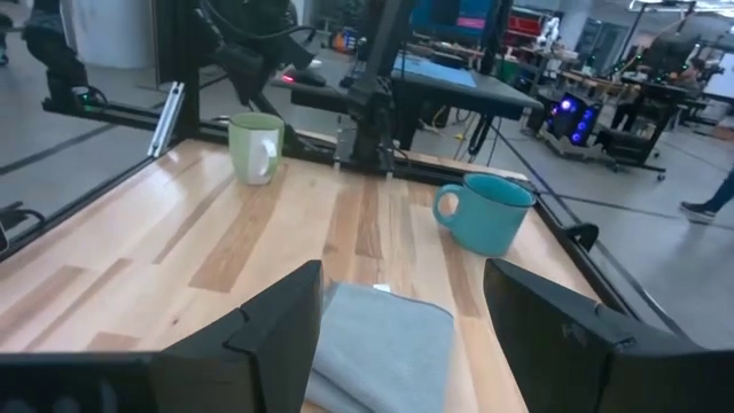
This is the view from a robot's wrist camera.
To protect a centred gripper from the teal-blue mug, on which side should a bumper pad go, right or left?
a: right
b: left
a
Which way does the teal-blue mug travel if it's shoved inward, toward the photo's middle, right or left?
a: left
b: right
a
